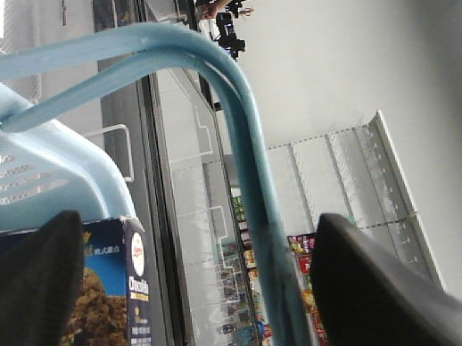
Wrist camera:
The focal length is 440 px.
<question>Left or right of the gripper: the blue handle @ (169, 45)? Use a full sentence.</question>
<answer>From the hand's current position, the blue handle @ (169, 45) is to the left.</answer>
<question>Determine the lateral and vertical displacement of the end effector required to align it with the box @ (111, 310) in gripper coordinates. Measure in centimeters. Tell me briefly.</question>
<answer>The gripper should go 4.3 cm left and 8.8 cm down.</answer>
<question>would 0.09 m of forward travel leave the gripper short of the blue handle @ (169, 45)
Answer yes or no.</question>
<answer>no</answer>
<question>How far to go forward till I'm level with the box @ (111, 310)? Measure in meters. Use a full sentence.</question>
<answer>Measured along the approach axis, the fingertips are short of the box @ (111, 310) by 0.067 m.</answer>
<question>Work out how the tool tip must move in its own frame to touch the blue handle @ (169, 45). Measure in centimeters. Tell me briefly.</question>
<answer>It's 1.0 cm left, 4.5 cm up and 4.2 cm forward.</answer>
